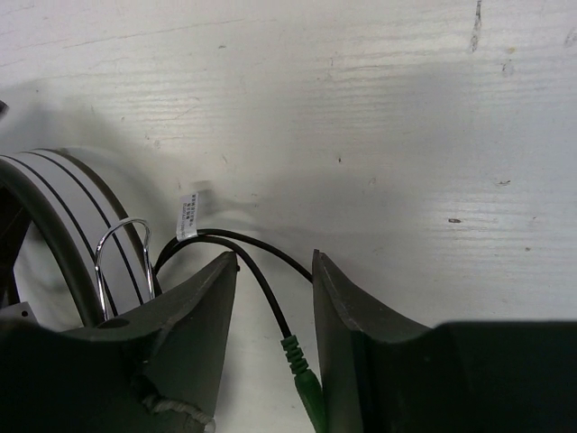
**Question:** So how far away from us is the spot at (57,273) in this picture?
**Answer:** The depth is 23.1 centimeters.

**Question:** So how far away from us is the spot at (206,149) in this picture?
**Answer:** The depth is 16.6 centimeters.

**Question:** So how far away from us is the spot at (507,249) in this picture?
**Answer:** The depth is 13.7 centimeters.

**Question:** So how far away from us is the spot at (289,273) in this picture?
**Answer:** The depth is 17.2 centimeters.

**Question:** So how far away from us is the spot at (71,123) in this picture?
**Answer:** The depth is 18.8 centimeters.

